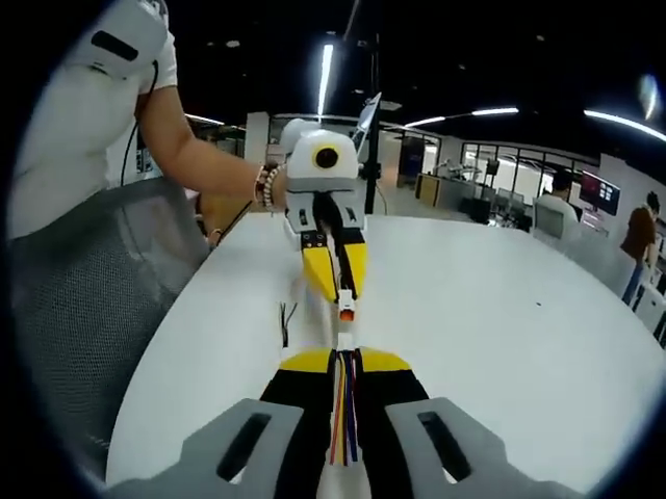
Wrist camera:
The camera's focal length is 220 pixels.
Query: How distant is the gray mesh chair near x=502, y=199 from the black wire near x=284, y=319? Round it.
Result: 601 cm.
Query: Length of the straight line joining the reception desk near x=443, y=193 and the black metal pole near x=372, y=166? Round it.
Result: 456 cm.
